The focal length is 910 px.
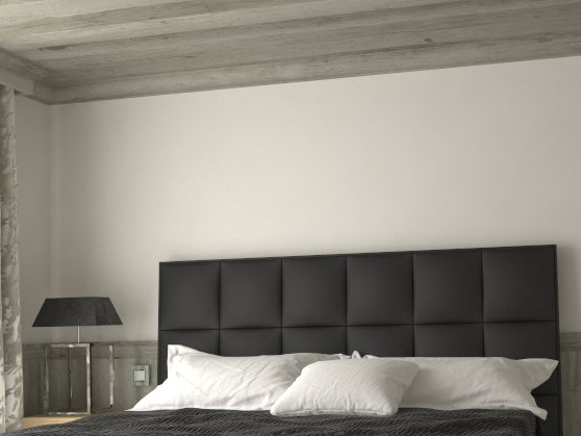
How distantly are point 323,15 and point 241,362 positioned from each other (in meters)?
1.89

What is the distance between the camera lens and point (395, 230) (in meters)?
5.32

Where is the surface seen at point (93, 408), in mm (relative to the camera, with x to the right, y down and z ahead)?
(-1195, 1164, 5629)

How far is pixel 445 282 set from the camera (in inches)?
198

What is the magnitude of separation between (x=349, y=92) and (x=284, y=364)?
1.70 m

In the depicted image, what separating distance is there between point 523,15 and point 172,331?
275 centimetres

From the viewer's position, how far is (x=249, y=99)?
18.8 feet

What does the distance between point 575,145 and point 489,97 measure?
1.85 feet

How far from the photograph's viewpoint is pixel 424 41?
5.13 m

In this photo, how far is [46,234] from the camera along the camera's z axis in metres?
6.08

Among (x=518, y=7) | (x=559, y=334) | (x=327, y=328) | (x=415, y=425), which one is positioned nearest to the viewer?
(x=415, y=425)

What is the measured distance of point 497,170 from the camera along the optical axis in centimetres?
514

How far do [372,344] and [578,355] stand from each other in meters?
1.16

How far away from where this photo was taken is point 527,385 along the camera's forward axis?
4629 mm

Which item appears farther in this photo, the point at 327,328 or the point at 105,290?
the point at 105,290

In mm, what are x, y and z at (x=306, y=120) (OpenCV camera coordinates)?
(105, -588, 5577)

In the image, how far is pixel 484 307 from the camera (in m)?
4.96

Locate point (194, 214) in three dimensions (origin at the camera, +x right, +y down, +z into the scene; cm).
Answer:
(-59, -1, 577)

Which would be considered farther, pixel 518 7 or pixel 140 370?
pixel 140 370

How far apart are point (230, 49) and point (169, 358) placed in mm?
1844

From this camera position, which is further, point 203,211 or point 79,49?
point 203,211

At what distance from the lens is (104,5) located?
4618 mm

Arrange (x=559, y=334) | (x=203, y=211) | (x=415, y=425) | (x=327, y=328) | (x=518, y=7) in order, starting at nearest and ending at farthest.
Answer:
(x=415, y=425), (x=518, y=7), (x=559, y=334), (x=327, y=328), (x=203, y=211)
